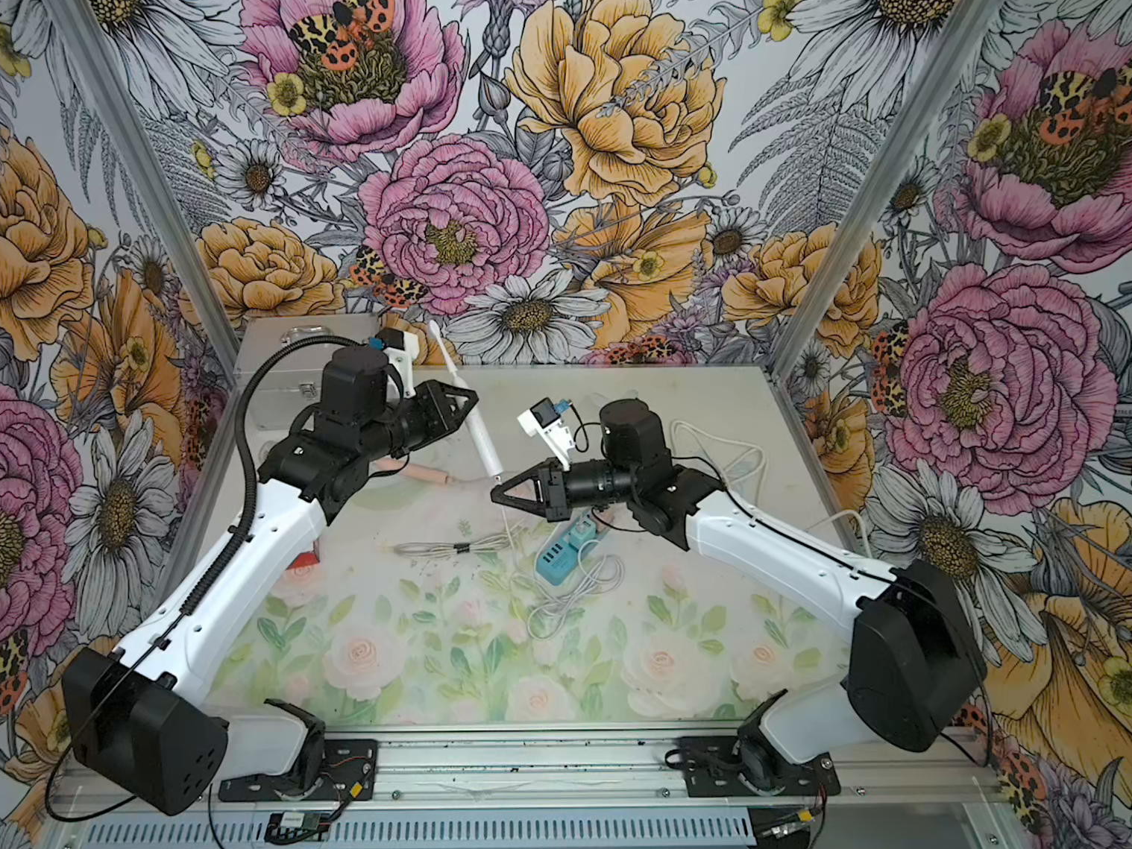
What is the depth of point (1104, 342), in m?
0.617
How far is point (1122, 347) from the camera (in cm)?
60.1
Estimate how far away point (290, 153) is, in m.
0.916
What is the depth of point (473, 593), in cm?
92.4
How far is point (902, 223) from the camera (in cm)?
91.1
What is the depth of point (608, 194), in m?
0.972
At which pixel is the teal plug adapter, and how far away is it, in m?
(582, 533), 0.900 m
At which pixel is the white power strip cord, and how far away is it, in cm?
(752, 447), 109.2 cm
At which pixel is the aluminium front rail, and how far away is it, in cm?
(431, 777), 76.3 cm
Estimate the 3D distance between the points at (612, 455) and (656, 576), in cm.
37.4
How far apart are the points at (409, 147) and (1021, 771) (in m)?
1.210
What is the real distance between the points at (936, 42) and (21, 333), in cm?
127.7
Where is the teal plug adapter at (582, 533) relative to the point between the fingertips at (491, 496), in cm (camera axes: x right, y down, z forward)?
14.5, 7.9, 15.8
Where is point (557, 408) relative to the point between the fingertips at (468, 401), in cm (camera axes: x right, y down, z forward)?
11.2, 1.0, -3.8
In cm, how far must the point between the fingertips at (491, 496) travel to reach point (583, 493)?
12.3
